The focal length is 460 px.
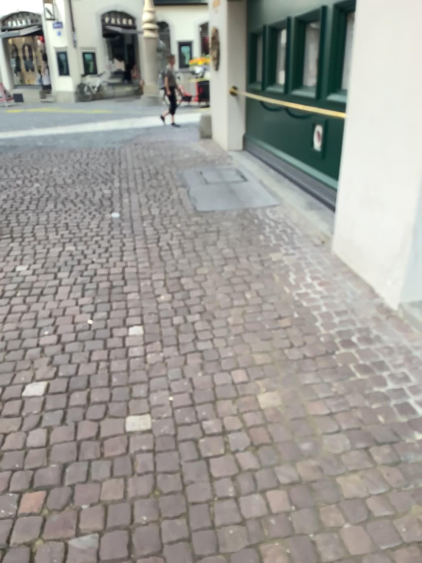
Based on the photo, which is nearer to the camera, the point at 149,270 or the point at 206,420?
the point at 206,420

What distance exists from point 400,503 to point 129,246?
294 cm

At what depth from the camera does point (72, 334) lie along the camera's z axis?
279 centimetres

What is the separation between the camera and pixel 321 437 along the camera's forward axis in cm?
196

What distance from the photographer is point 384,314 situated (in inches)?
111

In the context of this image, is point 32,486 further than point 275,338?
No

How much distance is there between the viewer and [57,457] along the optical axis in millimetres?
1936

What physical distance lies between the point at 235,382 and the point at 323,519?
81cm

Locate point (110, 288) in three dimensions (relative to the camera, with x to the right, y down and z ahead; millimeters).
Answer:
(-717, 91, 3326)

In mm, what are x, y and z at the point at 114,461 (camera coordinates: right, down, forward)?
(-393, 765, 1908)

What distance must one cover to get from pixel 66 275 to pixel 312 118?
293 centimetres

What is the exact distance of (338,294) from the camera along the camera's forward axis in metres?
3.06

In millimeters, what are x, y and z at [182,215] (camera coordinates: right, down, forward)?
(-279, -602, 4680)

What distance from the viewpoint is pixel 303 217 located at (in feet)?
14.4

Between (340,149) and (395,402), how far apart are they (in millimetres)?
2605

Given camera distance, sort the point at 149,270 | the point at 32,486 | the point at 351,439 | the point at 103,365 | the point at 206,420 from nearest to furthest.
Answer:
1. the point at 32,486
2. the point at 351,439
3. the point at 206,420
4. the point at 103,365
5. the point at 149,270

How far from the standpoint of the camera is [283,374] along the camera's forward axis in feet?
7.75

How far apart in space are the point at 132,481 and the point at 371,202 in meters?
2.22

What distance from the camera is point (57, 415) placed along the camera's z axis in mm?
2156

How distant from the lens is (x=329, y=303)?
2.96 m

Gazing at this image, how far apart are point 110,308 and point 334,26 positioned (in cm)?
324

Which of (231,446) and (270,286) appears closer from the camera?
(231,446)

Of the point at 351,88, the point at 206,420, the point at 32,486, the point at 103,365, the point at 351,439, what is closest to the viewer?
the point at 32,486
